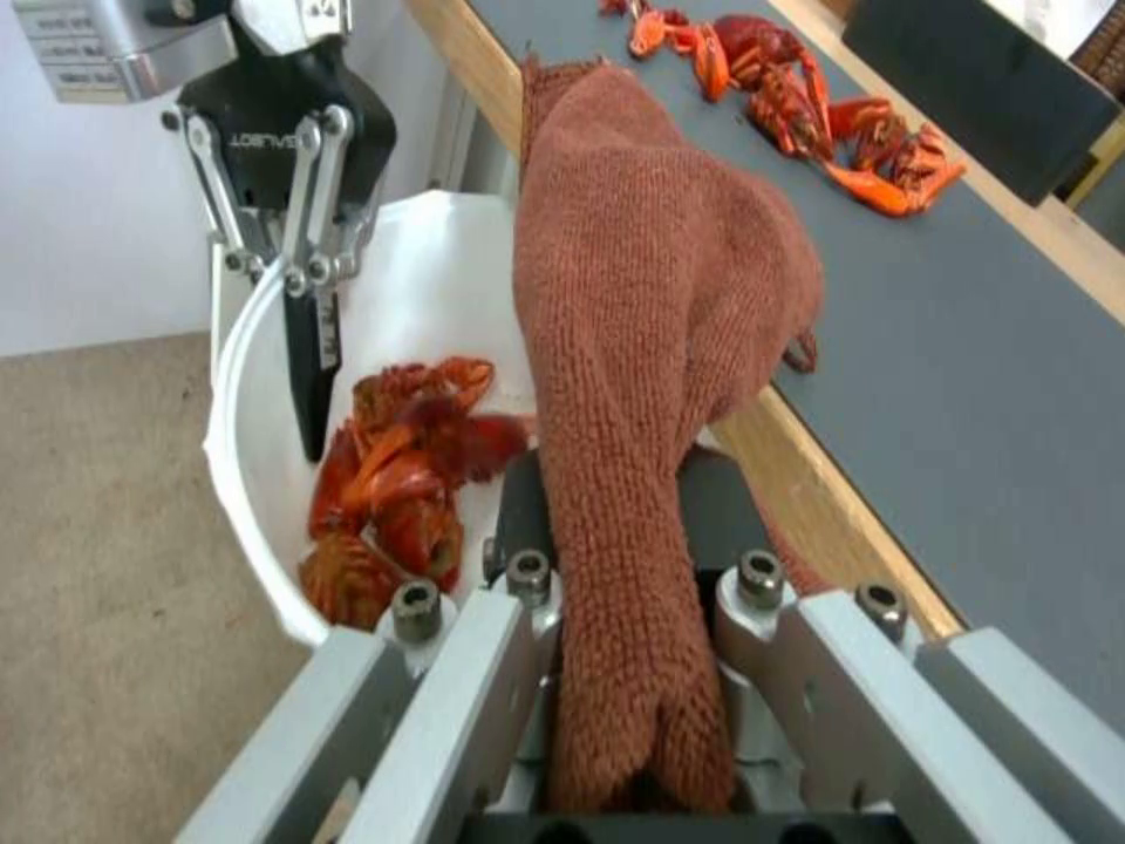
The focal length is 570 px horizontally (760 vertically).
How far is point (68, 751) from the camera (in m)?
0.65
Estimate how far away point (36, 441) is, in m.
0.85
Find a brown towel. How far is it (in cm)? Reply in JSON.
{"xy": [669, 271], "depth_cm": 12.2}
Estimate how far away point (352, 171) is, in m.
0.23
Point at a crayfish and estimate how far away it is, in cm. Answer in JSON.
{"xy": [384, 525], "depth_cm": 26.2}
